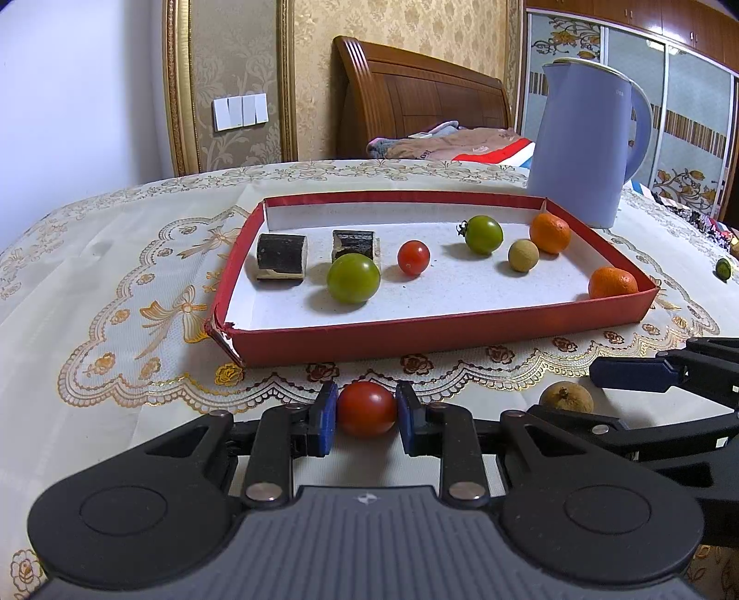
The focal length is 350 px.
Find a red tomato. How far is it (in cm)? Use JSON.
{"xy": [414, 257], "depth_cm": 25.7}
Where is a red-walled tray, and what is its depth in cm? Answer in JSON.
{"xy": [288, 342], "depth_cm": 17.0}
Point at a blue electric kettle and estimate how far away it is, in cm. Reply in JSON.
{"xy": [583, 161], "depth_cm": 36.4}
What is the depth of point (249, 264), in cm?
25.2
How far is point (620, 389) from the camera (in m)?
0.158
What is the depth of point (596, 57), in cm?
214.1
